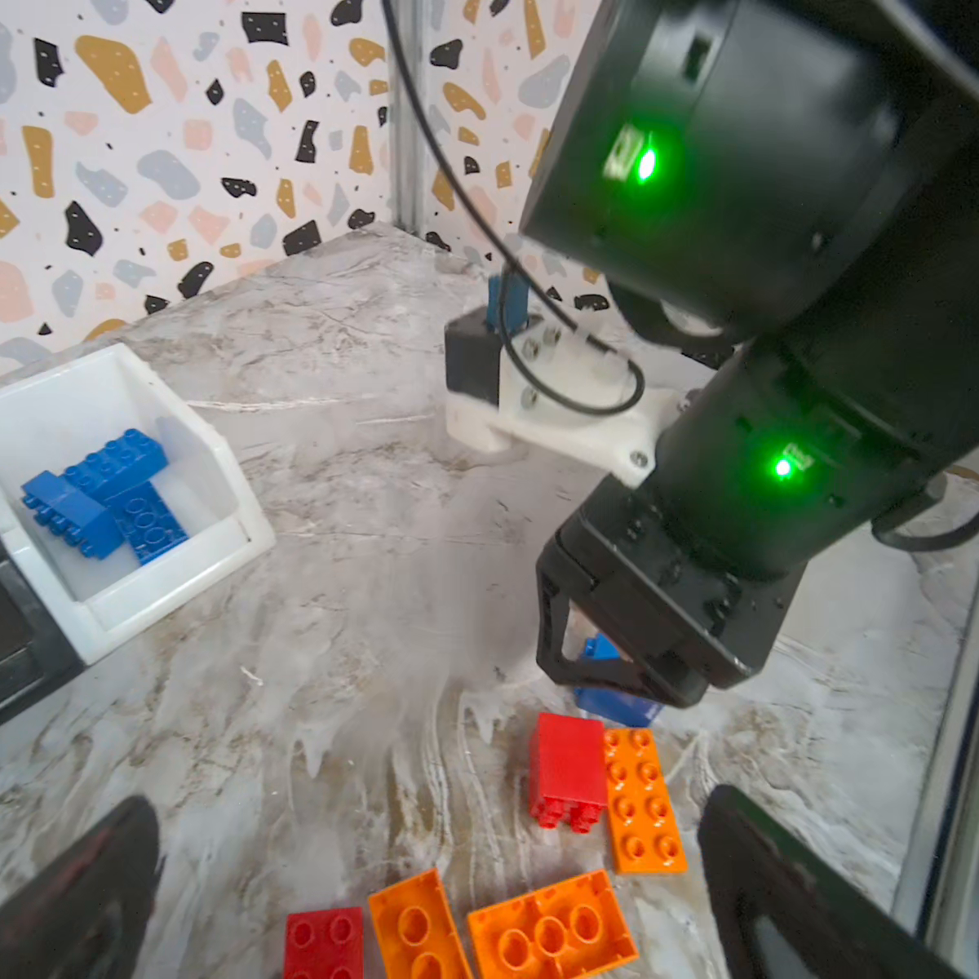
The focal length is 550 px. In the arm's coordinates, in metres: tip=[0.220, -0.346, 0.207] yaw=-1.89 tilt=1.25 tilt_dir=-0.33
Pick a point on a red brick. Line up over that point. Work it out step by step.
Red brick: pixel (322, 941)
Going straight down, the gripper lands: below the picture
Offset right in the picture ≈ -0.036 m
Offset up in the picture ≈ 0.013 m
Picture right, in the arm's axes = (cos(yaw), sin(yaw)) = (cos(-1.89), sin(-1.89)) = (-0.314, -0.949)
Picture up, in the arm's axes = (-sin(yaw), cos(yaw)) = (0.949, -0.314)
Move = offset right * picture right + offset up * picture up = -0.036 * (-0.314, -0.949) + 0.013 * (0.949, -0.314) = (0.024, 0.030) m
New position = tip + move = (0.220, -0.346) + (0.024, 0.030) = (0.244, -0.316) m
Distance to move = sqrt(0.024^2 + 0.030^2) = 0.038 m
Lined up to begin with (within 0.02 m)? 0.038 >= 0.02, so no
